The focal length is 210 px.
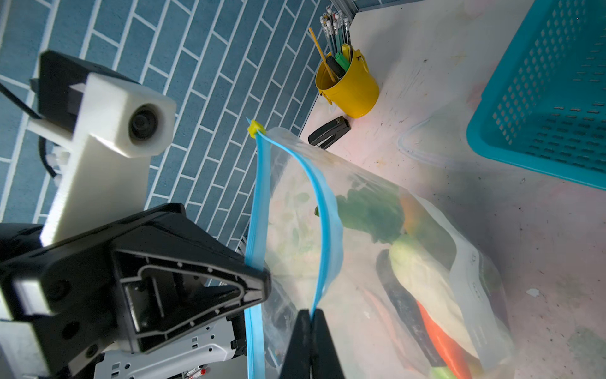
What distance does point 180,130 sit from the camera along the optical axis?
507 millimetres

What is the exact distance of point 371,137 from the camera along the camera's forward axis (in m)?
0.479

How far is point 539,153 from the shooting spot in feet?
0.952

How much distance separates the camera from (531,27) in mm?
244

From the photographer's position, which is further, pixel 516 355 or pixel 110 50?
pixel 110 50

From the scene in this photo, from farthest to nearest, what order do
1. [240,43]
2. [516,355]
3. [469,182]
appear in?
[240,43] → [469,182] → [516,355]

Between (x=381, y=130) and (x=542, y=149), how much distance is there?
24.8 centimetres

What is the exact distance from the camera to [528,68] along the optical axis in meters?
0.261

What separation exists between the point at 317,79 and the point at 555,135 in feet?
1.297

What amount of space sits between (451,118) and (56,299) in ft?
1.602

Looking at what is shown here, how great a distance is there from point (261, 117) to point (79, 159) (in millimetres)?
554

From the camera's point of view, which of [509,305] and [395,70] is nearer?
[509,305]

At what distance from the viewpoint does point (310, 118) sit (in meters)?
0.636

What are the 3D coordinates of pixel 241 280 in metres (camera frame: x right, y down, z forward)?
(-0.037, 0.042, 0.117)

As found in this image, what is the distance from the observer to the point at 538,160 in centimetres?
21.6

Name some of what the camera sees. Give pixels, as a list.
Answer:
- zipper [259,196]

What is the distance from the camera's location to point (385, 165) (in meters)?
0.441

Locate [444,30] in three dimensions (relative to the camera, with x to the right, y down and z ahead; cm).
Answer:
(26.6, -30.8, 41.8)
